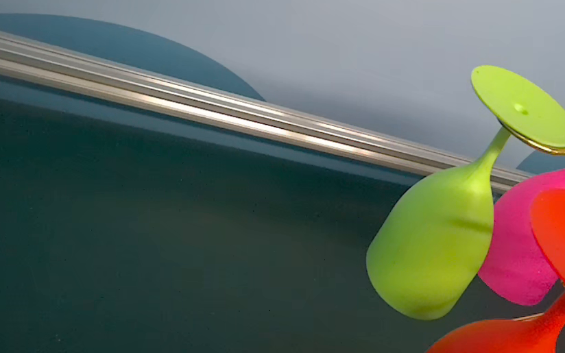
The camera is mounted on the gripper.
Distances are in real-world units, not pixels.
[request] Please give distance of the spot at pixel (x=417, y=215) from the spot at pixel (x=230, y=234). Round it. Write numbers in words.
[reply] Ten inches
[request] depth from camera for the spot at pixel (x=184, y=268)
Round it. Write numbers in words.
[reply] Nineteen inches
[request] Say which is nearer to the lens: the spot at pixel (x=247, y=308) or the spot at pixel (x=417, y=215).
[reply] The spot at pixel (x=417, y=215)
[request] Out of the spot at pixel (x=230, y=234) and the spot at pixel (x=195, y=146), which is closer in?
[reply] The spot at pixel (x=230, y=234)
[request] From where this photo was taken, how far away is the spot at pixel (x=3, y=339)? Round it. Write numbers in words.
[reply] Sixteen inches
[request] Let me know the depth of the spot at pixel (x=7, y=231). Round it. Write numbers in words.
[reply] Eighteen inches
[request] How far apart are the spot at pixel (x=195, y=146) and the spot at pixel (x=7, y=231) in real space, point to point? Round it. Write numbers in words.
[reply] Eight inches
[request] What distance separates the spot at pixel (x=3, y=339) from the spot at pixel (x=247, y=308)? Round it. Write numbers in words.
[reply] Seven inches
